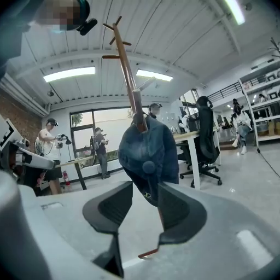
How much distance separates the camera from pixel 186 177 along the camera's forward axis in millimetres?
1213

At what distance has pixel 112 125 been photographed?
3.301 meters

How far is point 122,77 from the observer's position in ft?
7.312

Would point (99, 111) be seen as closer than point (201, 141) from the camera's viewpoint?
No

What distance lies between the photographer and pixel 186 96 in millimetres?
4736

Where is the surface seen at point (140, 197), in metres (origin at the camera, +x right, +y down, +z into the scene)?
(-0.005, 0.870, 1.107)

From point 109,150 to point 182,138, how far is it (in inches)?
112.42

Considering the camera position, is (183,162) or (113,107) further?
(113,107)

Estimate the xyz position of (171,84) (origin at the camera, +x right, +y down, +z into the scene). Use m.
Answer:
(1.280, -2.325, 2.928)

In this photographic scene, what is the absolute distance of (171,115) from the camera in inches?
139.37

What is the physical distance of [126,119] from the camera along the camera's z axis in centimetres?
357.7

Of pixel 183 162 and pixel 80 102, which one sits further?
pixel 80 102

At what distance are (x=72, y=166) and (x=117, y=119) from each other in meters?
2.503

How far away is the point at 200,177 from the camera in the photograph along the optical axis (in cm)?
106.3

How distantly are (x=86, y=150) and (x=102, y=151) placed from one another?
2.619ft

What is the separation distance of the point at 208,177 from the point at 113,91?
11.928ft

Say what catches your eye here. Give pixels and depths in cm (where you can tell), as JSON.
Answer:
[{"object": "rack pole", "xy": [129, 82], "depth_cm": 24.5}, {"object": "cap", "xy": [147, 150]}]

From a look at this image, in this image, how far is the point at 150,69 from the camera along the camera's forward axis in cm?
204.5
